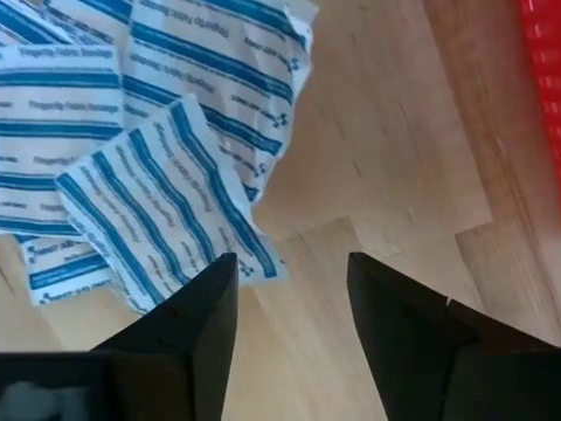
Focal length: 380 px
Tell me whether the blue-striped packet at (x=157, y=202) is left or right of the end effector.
left
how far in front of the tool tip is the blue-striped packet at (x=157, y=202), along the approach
about 14 mm
